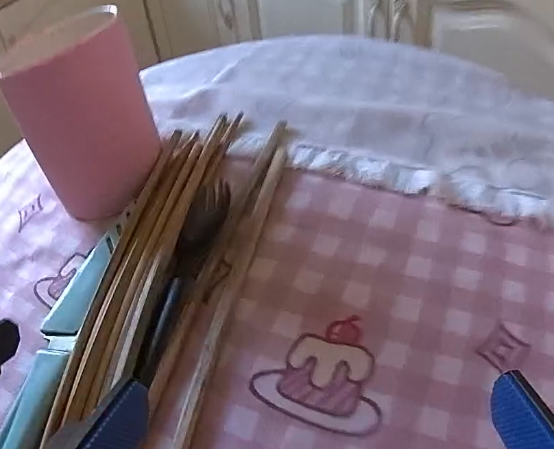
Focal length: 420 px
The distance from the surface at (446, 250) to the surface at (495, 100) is 0.163 m.
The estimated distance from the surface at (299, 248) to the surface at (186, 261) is 0.058 m.
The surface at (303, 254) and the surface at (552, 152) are 0.186 m apart.
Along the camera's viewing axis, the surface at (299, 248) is 0.214 m out.
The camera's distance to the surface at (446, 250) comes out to 0.202 m.
